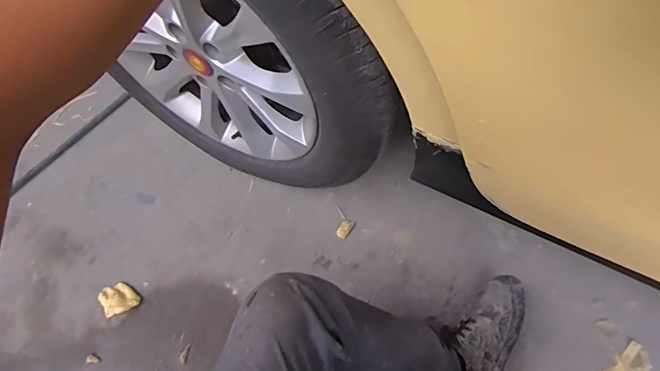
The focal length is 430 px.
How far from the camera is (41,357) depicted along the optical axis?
801mm

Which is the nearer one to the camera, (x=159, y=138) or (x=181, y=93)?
(x=181, y=93)

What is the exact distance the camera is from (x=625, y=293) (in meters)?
0.832

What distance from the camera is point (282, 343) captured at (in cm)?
51.6

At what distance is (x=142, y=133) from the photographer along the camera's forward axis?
3.310 ft

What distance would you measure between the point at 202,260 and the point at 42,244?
1.110 ft

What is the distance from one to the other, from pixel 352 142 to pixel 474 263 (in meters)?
0.421

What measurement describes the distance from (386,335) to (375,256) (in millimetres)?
280

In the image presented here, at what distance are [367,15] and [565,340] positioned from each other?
0.739 metres

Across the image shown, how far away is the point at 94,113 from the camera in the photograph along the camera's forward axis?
3.389ft

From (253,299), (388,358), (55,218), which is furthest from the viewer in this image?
(55,218)

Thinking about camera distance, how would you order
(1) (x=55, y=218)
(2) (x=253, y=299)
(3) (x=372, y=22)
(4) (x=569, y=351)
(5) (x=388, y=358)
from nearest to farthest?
1. (3) (x=372, y=22)
2. (2) (x=253, y=299)
3. (5) (x=388, y=358)
4. (4) (x=569, y=351)
5. (1) (x=55, y=218)

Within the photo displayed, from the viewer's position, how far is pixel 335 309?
0.556 m

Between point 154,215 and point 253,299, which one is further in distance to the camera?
point 154,215

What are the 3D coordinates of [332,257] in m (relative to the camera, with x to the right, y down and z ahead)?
(0.005, 0.147, 0.893)

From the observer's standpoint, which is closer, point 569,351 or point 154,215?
point 569,351

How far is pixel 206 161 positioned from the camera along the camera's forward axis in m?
0.977

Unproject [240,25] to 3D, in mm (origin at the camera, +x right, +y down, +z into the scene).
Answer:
(-115, -205, 556)

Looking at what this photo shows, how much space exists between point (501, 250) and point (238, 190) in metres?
0.569

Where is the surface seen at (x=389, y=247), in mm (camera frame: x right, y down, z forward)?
(124, 128, 899)

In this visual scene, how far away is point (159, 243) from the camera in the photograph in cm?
90.1

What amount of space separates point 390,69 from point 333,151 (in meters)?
0.242

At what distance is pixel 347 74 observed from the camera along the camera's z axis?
529 mm
